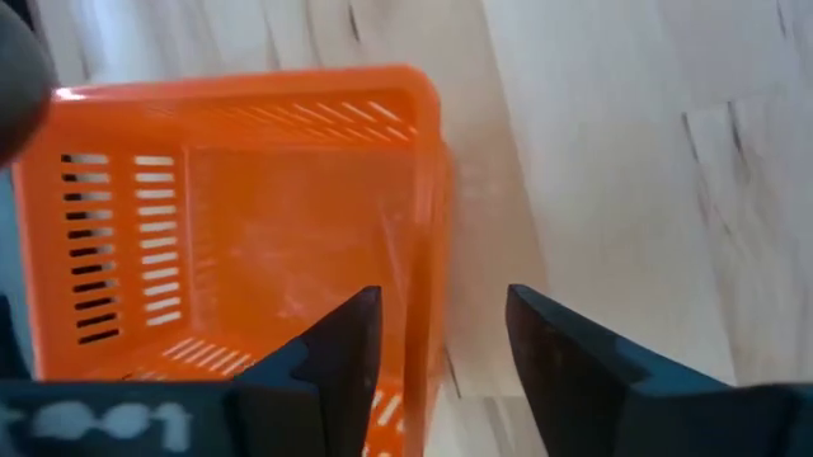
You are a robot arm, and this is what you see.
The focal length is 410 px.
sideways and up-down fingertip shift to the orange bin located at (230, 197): Left: 8 centimetres and up: 1 centimetre.
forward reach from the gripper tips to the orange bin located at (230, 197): 6 centimetres.
